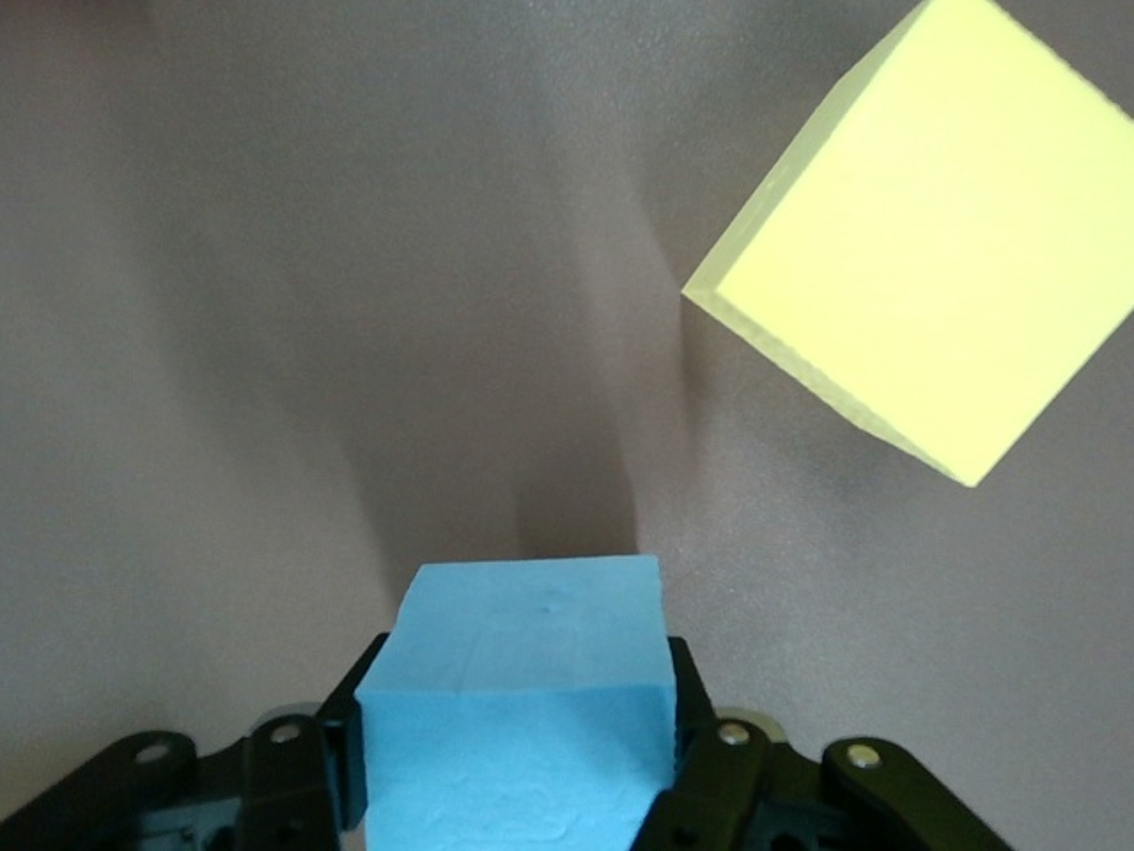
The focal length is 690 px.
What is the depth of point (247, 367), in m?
0.188
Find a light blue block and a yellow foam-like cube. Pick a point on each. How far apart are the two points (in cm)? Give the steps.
Light blue block: at (518, 695), depth: about 12.1 cm
Yellow foam-like cube: at (927, 261), depth: about 11.7 cm
Gap across the image: about 10.3 cm
Depth gap = 12.1 - 11.7 = 0.4 cm
Distance = sqrt(gap across the image^2 + depth gap^2) = sqrt(10.3^2 + 0.4^2) = 10.3 cm
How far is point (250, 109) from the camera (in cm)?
17.4
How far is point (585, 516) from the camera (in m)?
0.192
